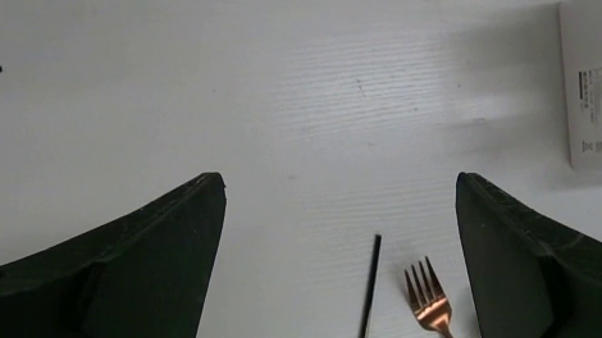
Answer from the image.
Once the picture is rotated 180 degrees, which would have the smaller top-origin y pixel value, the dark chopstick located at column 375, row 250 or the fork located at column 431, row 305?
The fork

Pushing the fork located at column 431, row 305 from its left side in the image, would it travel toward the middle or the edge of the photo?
The edge

